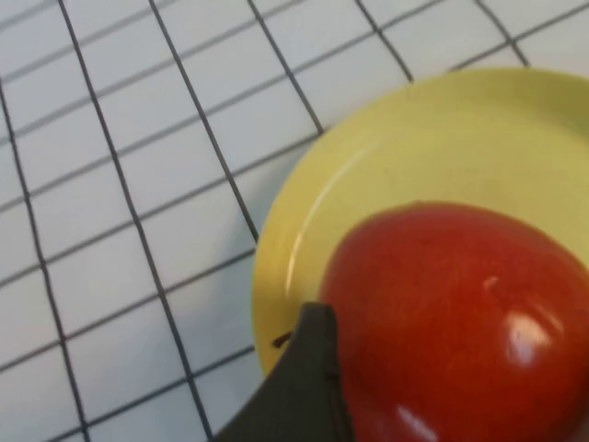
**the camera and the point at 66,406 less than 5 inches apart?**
no

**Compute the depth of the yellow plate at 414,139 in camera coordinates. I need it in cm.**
That's 24.5 centimetres.

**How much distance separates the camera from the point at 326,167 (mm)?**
Depth: 240 millimetres.

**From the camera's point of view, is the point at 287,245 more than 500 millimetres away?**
no

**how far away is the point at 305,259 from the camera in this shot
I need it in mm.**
236 millimetres.

